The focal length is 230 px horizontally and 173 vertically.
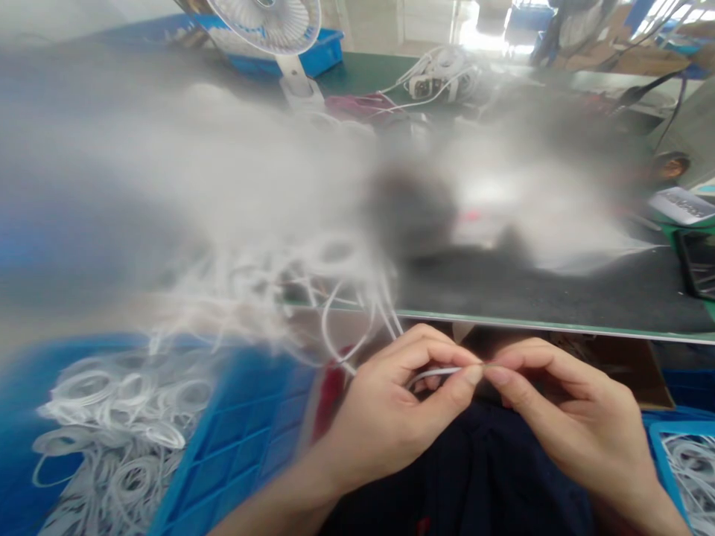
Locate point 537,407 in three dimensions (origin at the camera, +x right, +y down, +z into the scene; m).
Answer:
(0.112, 0.119, 0.122)

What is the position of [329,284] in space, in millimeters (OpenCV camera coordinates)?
(-32, 28, 327)

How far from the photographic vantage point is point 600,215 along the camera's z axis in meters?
0.283

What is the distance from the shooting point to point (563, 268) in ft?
0.859

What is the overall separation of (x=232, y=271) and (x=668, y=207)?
2.330 ft

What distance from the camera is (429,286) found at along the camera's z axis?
0.977 ft

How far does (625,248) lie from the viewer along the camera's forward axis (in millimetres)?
251

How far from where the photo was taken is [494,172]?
1.280ft

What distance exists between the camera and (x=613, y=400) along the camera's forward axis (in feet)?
0.331

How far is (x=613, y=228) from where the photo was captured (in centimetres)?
26.8

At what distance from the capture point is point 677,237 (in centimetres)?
24.2

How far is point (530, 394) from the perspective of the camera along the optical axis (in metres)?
0.128

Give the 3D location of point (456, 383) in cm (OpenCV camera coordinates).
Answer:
(6.5, 10.4, 14.5)
